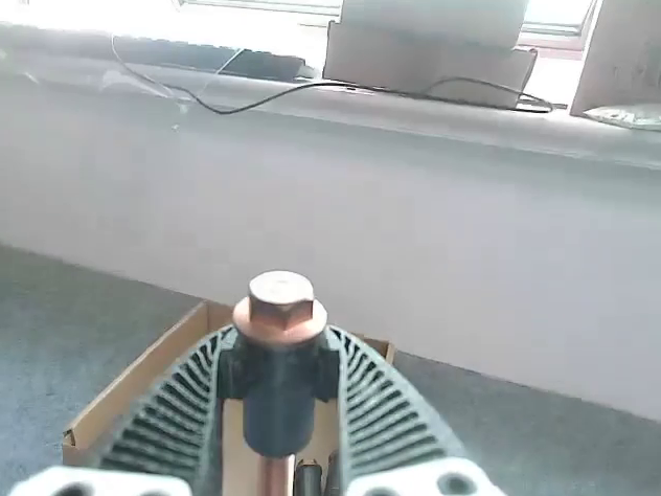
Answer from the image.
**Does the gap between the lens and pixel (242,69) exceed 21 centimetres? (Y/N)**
Y

